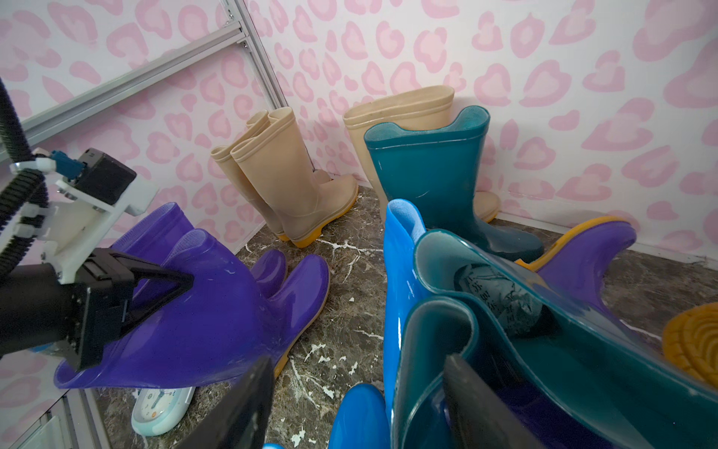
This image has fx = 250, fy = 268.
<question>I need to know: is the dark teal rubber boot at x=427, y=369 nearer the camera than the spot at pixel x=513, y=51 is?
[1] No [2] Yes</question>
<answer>[2] Yes</answer>
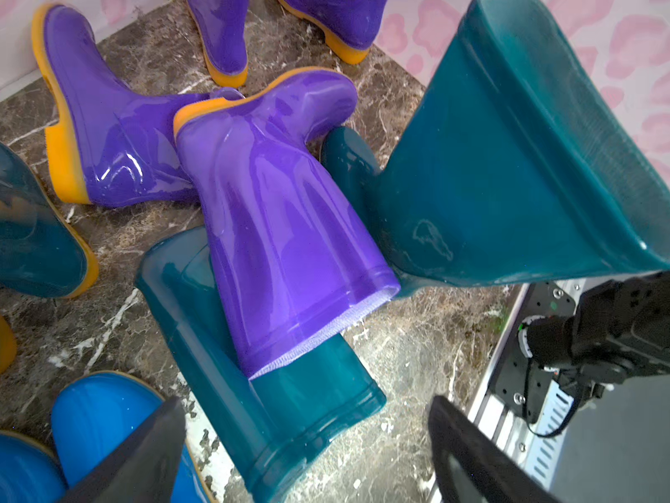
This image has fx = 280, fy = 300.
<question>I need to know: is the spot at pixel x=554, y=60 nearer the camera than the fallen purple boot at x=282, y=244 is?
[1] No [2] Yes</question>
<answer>[2] Yes</answer>
